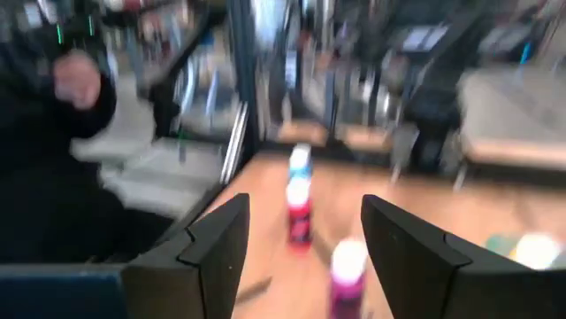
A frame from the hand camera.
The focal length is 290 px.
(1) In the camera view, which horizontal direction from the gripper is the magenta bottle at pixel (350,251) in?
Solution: right
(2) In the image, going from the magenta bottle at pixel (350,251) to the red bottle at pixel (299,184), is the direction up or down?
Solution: up
